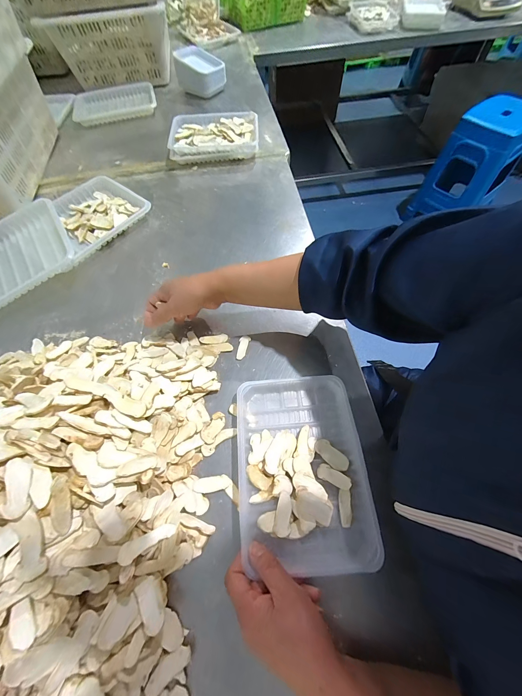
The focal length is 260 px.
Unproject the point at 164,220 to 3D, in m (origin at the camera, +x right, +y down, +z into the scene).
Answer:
(-0.224, -0.298, 0.614)

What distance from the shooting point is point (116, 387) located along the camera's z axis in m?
0.345

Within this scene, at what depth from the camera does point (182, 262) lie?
0.557 m

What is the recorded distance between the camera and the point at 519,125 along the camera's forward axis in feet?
3.938

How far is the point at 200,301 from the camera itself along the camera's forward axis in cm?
39.3

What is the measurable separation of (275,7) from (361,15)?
421mm

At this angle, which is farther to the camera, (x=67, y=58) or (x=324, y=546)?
(x=67, y=58)

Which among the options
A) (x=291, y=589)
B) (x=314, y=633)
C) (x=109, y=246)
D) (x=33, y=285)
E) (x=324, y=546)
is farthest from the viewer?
(x=109, y=246)

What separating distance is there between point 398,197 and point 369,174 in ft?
1.076

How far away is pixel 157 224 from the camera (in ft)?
2.008

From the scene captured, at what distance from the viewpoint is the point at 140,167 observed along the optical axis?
0.719 metres

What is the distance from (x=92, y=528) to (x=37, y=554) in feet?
0.155

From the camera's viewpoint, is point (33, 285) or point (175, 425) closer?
point (175, 425)

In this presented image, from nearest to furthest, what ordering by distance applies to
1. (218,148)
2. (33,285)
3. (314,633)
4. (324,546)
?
(314,633) → (324,546) → (33,285) → (218,148)

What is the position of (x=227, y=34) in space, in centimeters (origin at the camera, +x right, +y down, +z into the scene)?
(-15.7, -145.7, 122.3)

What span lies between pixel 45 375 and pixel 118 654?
0.348 m

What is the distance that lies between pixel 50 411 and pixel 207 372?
0.661 ft

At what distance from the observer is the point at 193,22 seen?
1236mm

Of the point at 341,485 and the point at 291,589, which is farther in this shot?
the point at 341,485

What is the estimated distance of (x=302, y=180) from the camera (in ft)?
5.498

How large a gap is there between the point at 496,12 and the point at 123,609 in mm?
2377

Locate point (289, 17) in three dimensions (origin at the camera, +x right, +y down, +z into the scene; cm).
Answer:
(14.4, -170.3, 135.7)

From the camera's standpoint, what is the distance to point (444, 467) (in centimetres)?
22.2
